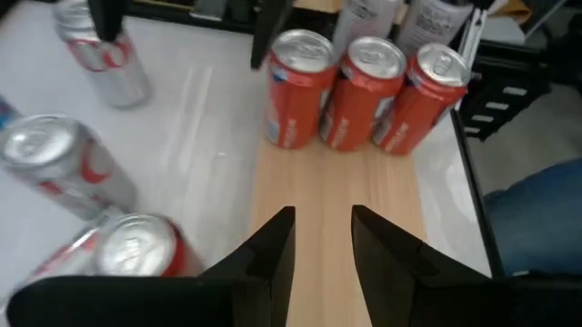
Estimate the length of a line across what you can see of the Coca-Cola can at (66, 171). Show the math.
Actual size ~ 6.4 cm
Opposite edges: (50, 197), (91, 133)
Size in the image = sqrt((91 - 50)**2 + (197 - 133)**2) = 76 px
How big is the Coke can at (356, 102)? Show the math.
Actual size ~ 12.6 cm
Opposite edges: (333, 147), (388, 42)
Size in the image = sqrt((388 - 333)**2 + (147 - 42)**2) = 119 px
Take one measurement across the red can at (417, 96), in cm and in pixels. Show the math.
Actual size ~ 12.4 cm
Opposite edges: (375, 143), (457, 54)
Size in the image = sqrt((457 - 375)**2 + (143 - 54)**2) = 121 px
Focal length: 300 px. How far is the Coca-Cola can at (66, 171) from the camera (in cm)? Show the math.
Depth = focal length * actual size / size in the image = 300 * 6.4 / 76 = 25.3 cm
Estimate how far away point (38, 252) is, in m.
0.31
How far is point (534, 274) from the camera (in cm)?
53.7
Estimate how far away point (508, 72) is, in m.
0.54
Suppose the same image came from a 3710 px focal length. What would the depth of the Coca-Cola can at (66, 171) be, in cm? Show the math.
Depth = focal length * actual size / size in the image = 3710 * 6.4 / 76 = 312.4 cm
